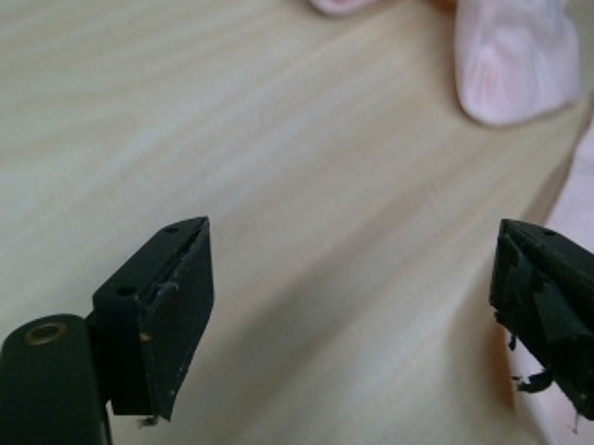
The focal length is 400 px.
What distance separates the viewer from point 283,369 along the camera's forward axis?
138 millimetres

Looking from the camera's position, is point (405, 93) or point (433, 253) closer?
point (433, 253)

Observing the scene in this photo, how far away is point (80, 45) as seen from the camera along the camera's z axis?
0.161 meters

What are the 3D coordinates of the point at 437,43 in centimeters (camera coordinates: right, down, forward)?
(6.7, -8.6, 18.9)

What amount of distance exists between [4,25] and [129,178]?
0.258 feet

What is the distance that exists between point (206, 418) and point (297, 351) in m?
0.036

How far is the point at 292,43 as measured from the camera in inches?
6.96

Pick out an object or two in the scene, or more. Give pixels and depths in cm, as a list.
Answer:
- crumpled sock (520, 63): 18.0 cm

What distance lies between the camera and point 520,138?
181mm

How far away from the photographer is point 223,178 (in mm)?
154

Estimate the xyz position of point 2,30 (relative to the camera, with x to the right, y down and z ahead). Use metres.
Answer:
(-0.111, -0.073, 0.158)

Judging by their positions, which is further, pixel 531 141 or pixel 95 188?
pixel 531 141

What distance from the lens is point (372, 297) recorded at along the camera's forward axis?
0.149 m

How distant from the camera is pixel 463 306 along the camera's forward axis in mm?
154

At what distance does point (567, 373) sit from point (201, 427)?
0.347 ft

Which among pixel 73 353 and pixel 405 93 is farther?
pixel 405 93

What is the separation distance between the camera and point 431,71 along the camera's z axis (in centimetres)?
18.4

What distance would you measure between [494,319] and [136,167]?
0.487 feet
